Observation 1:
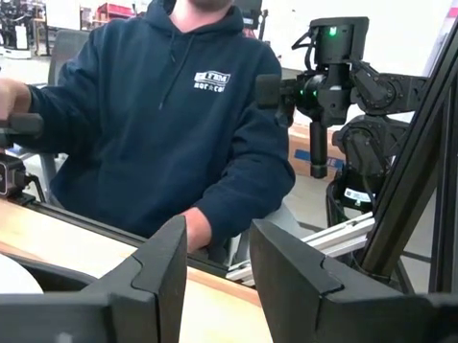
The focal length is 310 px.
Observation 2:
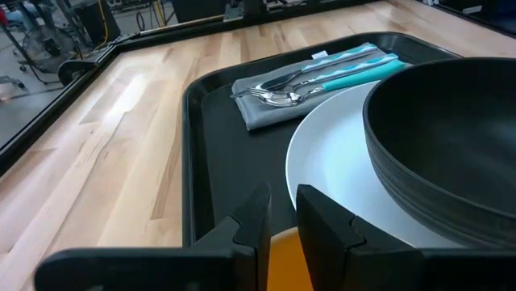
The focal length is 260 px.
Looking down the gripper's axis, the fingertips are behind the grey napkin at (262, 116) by 6.5in.
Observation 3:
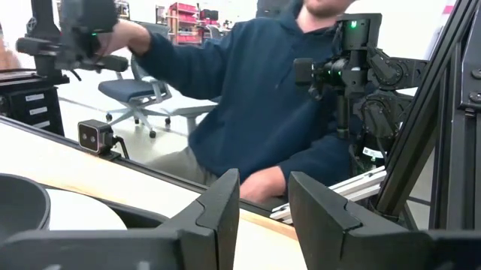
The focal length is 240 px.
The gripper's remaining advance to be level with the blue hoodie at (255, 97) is 16.5in.
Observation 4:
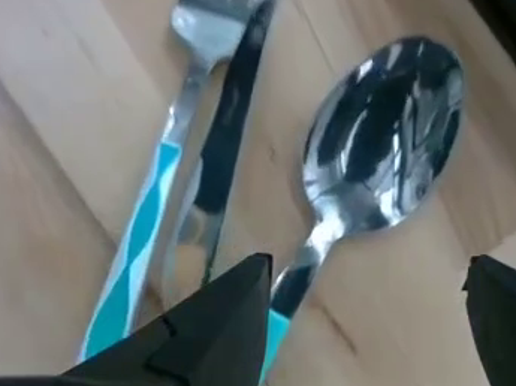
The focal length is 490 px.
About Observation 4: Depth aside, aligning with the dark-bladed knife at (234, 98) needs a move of 1.5in left and 1.3in up.
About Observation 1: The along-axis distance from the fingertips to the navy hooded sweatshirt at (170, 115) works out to 15.8in.
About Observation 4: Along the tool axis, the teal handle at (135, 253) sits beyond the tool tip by 0.9in.
